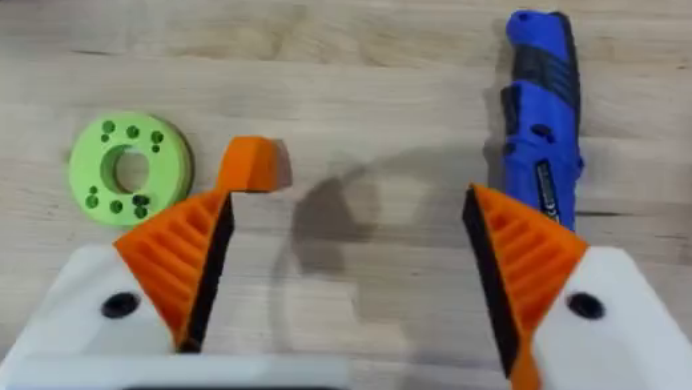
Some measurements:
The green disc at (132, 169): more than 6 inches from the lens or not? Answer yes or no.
yes
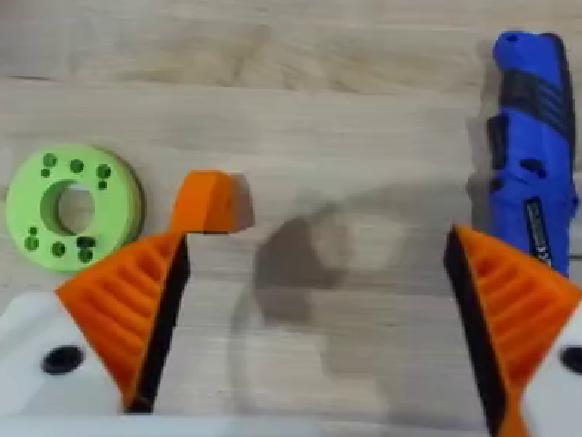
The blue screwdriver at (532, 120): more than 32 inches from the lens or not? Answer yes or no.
no
